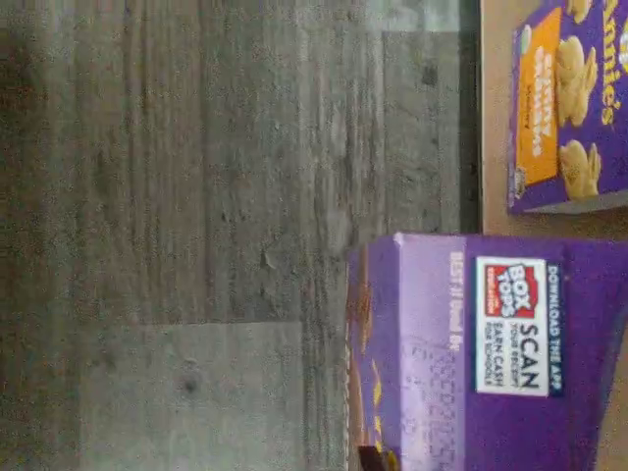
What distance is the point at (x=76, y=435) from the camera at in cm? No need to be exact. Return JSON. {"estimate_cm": 49}
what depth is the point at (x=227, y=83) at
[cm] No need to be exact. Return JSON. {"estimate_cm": 50}
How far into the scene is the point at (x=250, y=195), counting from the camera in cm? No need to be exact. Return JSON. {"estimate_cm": 50}
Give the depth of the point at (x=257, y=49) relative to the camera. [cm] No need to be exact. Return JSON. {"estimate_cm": 50}
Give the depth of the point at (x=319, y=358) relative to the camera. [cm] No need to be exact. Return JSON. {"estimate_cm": 50}
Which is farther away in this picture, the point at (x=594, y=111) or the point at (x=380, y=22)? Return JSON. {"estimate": "point at (x=380, y=22)"}
